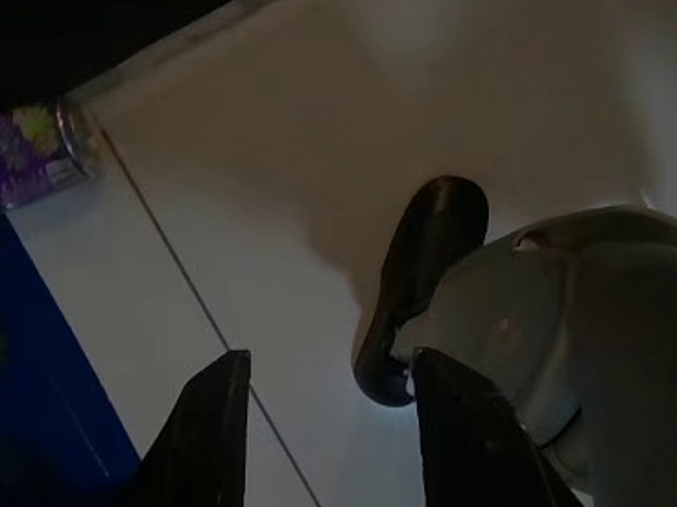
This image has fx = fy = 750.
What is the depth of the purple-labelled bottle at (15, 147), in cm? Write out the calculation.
Physical size ≈ 6.5 cm
Endpoints: (7, 112), (29, 203)
Size in the image = sqrt((29 - 7)^2 + (203 - 112)^2) = 94 px
Depth = focal length * physical size / size in the image = 750 * 6.5 / 94 = 51.9 cm
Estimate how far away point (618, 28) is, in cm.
58.6
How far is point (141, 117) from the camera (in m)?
0.583
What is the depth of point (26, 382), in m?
0.618
